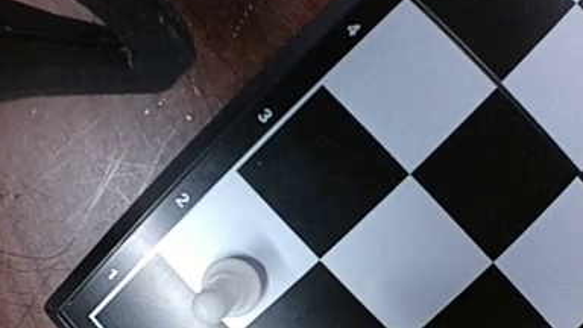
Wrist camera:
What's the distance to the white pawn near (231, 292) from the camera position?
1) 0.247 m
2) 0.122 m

2) 0.122 m

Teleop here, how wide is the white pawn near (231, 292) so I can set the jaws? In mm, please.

14 mm.

